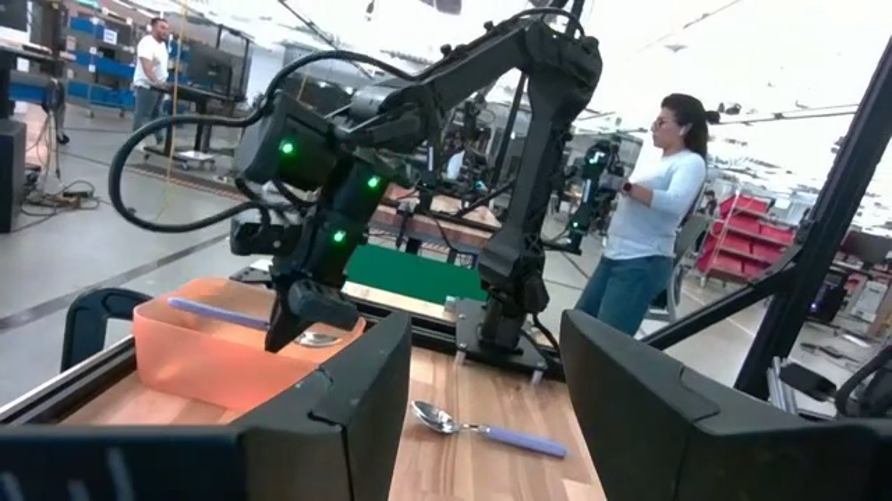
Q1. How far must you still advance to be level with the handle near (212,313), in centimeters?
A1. 32.4

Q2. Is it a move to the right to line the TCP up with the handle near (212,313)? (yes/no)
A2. No

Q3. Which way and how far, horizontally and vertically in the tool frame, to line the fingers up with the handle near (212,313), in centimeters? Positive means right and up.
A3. -25.9, -16.4

